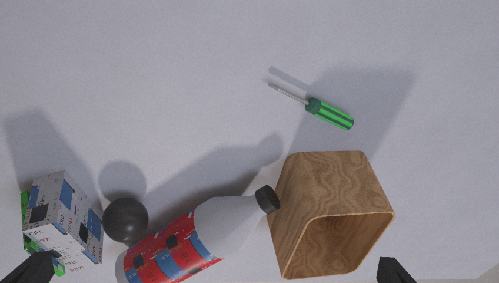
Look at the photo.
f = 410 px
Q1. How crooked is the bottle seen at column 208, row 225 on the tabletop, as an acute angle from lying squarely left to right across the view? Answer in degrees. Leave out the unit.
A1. 36

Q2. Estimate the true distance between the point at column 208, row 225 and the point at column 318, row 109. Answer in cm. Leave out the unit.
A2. 17.2

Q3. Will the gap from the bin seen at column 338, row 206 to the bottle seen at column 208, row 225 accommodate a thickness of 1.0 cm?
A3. No

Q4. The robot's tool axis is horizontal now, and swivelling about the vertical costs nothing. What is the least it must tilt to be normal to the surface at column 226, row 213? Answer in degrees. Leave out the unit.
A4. 13

